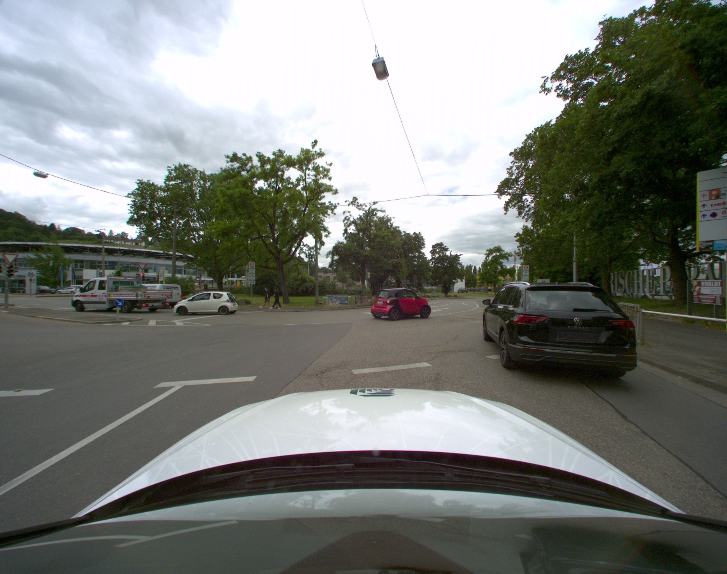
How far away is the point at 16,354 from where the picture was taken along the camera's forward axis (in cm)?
660

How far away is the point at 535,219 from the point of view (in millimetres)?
28874

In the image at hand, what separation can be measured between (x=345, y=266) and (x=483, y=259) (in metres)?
54.5

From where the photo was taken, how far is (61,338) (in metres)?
8.71

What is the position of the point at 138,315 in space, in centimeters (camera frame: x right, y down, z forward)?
(-1359, 174, 1607)

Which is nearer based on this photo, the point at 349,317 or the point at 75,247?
the point at 349,317

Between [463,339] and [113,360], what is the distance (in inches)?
335

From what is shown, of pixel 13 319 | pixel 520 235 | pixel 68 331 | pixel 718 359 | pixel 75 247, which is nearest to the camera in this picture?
pixel 718 359

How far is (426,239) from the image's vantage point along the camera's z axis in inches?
1992

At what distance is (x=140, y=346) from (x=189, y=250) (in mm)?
39610

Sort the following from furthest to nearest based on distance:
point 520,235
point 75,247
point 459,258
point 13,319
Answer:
point 75,247
point 459,258
point 520,235
point 13,319

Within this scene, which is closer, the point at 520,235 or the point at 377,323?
the point at 377,323

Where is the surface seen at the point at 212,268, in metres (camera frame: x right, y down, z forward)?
(-23.07, -2.43, 40.15)

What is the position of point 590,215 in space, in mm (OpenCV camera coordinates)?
(12030, -3768, 14747)

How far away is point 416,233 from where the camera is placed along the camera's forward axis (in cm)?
4910

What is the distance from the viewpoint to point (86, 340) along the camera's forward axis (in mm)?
8138

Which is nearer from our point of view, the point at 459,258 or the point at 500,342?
the point at 500,342

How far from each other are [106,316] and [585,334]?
65.8 feet

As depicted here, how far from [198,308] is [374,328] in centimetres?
1219

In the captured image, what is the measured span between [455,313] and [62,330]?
59.5 ft

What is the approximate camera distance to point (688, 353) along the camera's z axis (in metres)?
5.96

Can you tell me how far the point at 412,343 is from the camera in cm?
729

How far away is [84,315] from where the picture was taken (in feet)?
48.7
